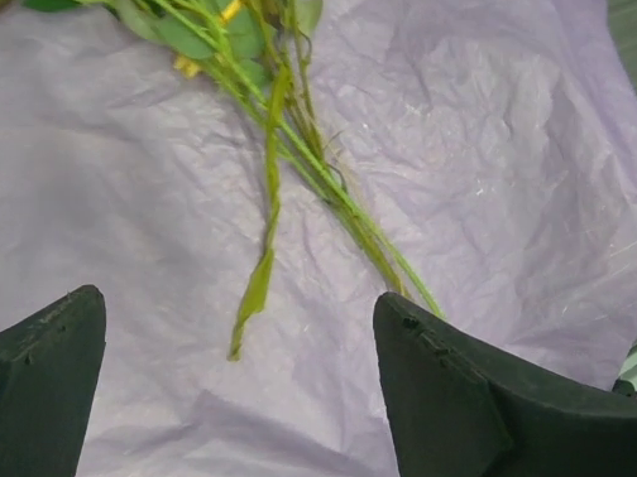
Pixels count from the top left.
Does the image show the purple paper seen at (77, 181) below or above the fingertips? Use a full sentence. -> The purple paper seen at (77, 181) appears above the fingertips in the image.
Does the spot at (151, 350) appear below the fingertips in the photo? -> Yes.
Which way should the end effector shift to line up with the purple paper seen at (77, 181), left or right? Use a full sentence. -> In the photo, the purple paper seen at (77, 181) is found to the left of the gripper.
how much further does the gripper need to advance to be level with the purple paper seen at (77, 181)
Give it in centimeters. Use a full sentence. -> The forward offset of the purple paper seen at (77, 181) from the gripper's fingertips along the approach axis is 16.8 centimetres.
